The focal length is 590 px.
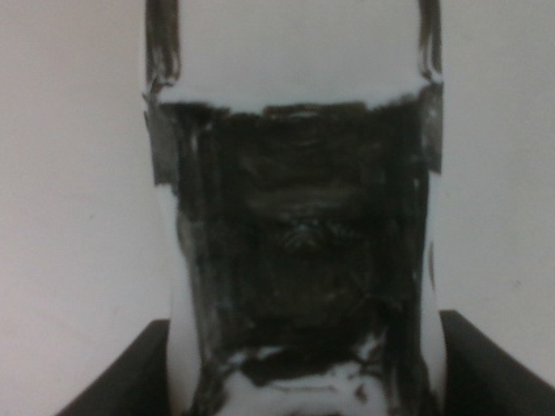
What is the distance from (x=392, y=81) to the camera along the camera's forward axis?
83 millimetres

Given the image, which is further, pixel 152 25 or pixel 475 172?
pixel 475 172

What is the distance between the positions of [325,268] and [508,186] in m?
0.07

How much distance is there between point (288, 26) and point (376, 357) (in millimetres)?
46

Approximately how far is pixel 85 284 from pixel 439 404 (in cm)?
9.1

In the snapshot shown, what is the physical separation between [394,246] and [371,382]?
19 millimetres

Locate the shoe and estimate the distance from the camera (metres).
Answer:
(293,237), 0.080 metres

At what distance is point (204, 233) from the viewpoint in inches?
3.16

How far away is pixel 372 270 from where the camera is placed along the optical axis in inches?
3.17

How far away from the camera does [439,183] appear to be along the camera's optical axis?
132 millimetres

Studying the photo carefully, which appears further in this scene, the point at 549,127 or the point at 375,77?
the point at 549,127

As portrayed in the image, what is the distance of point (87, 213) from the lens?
0.14 meters

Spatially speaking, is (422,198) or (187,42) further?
(422,198)

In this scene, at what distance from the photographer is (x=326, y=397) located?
0.08 m

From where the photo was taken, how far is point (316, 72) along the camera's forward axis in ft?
0.27

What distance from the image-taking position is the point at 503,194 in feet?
0.43

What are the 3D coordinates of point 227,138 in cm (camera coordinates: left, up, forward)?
(0.7, 1.0, 8.1)

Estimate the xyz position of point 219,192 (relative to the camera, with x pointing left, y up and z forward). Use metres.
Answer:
(0.008, 0.002, 0.080)
